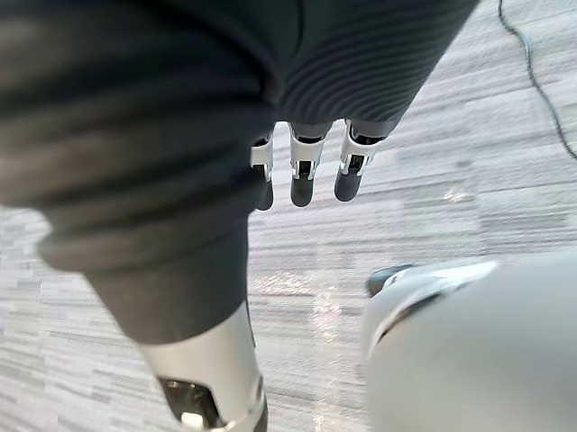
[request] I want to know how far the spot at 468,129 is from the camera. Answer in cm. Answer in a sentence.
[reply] The camera is 49.9 centimetres from the spot at 468,129.
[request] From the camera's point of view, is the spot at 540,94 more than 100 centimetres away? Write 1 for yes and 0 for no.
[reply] 0
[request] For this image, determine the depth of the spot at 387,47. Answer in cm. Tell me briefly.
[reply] Roughly 6.5 centimetres from the viewpoint.
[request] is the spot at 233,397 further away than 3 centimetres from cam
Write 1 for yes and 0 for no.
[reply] 1
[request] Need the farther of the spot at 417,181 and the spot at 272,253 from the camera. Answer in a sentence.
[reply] The spot at 272,253 is further.
